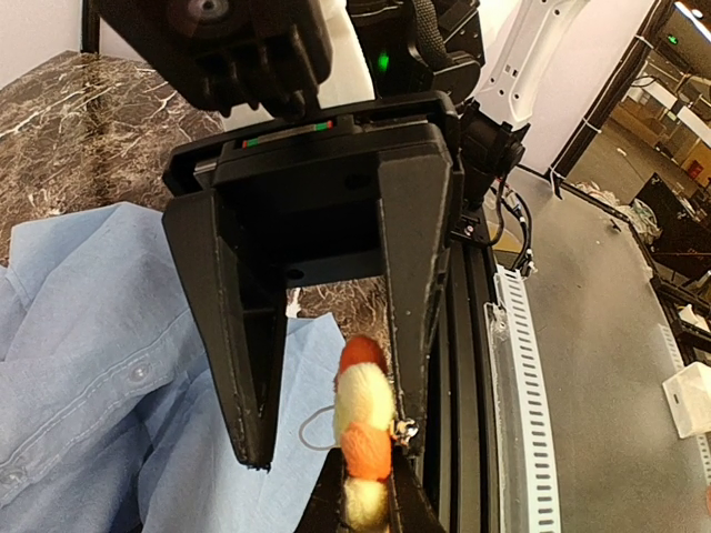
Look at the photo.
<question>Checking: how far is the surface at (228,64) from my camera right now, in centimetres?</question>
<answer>6.8cm</answer>
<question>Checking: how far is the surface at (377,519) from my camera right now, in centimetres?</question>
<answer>6.6cm</answer>
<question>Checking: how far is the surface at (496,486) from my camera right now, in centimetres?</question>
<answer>26.2cm</answer>
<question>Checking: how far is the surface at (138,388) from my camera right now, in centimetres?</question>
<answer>16.2cm</answer>
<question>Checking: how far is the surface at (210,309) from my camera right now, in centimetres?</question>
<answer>9.7cm</answer>
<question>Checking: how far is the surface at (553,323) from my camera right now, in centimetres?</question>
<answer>41.8cm</answer>
